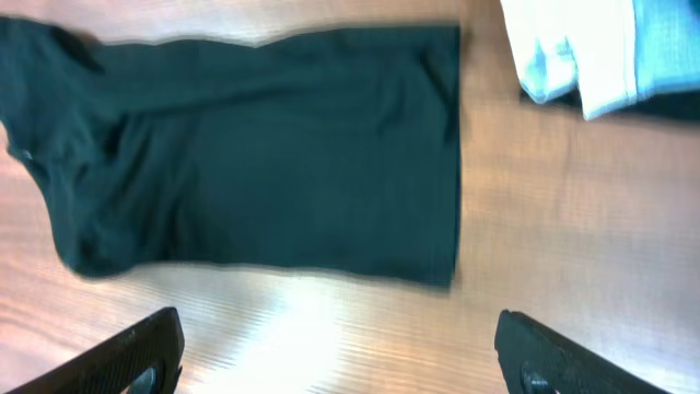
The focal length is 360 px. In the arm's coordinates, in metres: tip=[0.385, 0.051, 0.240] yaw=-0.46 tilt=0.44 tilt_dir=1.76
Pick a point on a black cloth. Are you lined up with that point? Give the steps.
Black cloth: pixel (210, 151)
Going straight down, the gripper lands at: (419, 212)
Offset right in the picture ≈ -0.231 m
Offset up in the picture ≈ 0.059 m
Picture right, in the arm's axes = (cos(yaw), sin(yaw)) = (cos(-0.46), sin(-0.46)) = (0.896, -0.444)
Picture up, in the arm's axes = (-sin(yaw), cos(yaw)) = (0.444, 0.896)
Move = offset right × picture right + offset up × picture up = -0.231 × (0.896, -0.444) + 0.059 × (0.444, 0.896) = (-0.181, 0.155) m
Target = tip + move = (0.385, 0.051) + (-0.181, 0.155) = (0.204, 0.206) m
Distance to move = √((-0.181)² + 0.155²) = 0.238 m
Lined up (within 0.02 m)? 0.238 ≥ 0.02, so no
